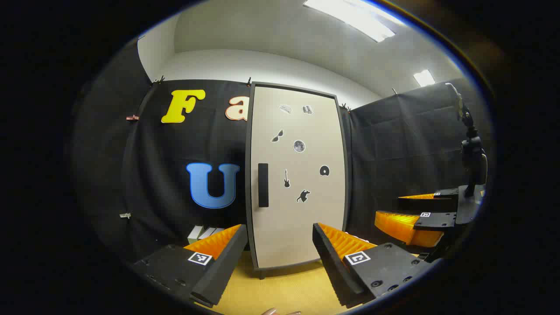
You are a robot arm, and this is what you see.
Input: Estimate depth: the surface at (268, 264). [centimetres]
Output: 39.1
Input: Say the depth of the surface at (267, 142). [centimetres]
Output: 45.8
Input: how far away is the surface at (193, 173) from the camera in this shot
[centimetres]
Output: 72.8
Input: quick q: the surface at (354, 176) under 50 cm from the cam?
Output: No.
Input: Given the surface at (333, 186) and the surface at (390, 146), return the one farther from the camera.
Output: surface at (390, 146)
